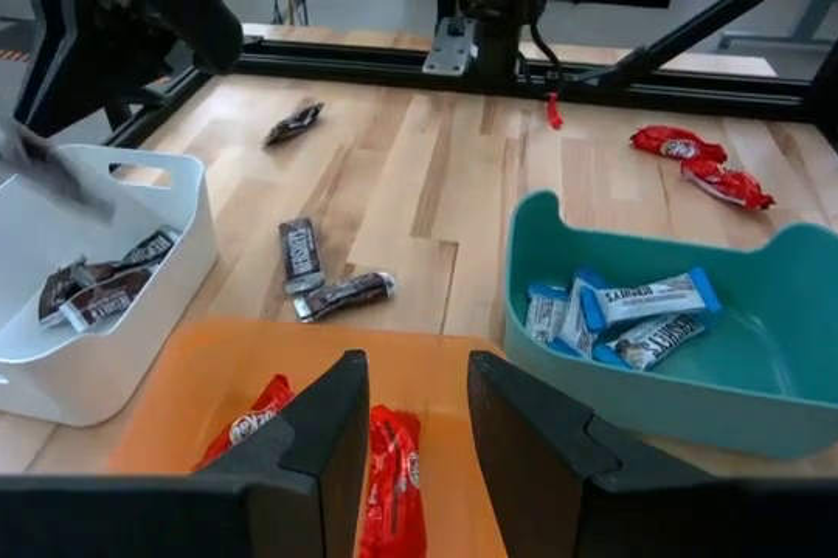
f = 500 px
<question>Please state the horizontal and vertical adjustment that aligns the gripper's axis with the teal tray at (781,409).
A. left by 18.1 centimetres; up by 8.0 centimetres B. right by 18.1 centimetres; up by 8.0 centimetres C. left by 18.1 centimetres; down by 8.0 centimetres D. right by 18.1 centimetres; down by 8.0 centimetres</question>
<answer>D</answer>
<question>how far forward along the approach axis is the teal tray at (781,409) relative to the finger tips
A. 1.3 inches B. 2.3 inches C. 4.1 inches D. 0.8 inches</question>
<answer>C</answer>
